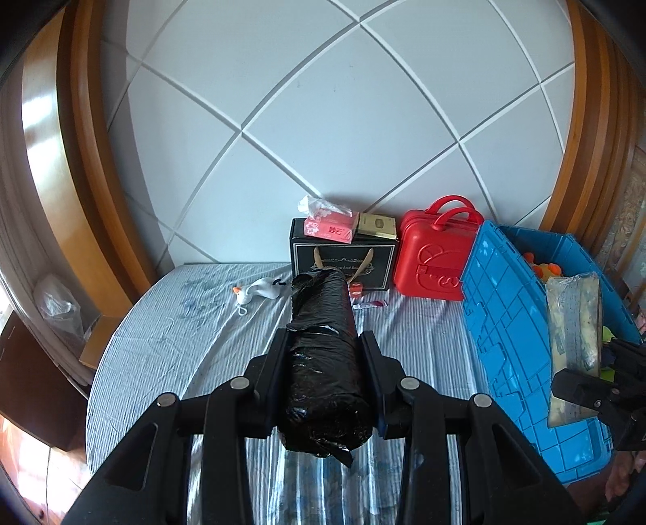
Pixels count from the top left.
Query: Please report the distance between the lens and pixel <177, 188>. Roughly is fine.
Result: 65 centimetres
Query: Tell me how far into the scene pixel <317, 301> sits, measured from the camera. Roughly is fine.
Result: 15 centimetres
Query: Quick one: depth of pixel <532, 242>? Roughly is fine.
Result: 50 centimetres
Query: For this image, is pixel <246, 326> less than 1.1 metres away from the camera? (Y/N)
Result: Y
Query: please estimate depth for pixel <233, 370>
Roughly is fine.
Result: 54 centimetres
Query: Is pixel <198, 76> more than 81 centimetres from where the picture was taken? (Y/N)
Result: N
